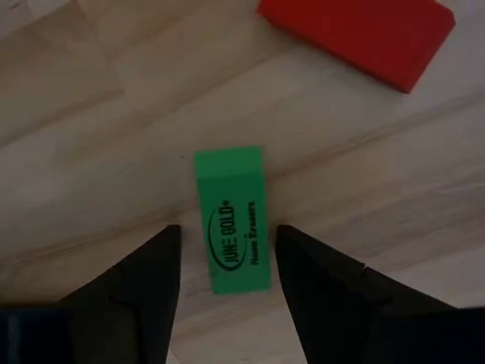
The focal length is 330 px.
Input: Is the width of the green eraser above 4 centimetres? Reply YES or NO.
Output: NO
